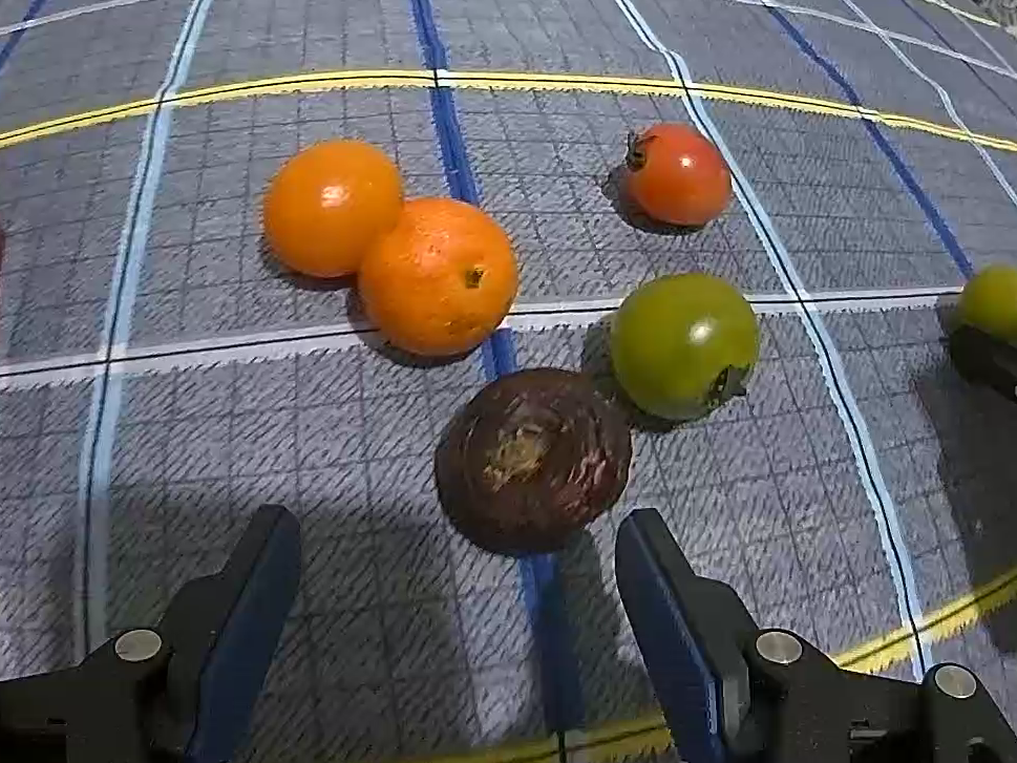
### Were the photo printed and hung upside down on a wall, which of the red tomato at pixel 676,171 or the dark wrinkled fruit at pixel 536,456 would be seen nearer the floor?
The red tomato

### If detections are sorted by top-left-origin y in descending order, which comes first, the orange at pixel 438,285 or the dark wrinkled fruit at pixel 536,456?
The dark wrinkled fruit

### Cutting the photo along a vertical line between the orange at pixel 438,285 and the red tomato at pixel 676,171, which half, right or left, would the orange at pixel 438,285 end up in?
Left

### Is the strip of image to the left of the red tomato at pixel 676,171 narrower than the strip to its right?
No

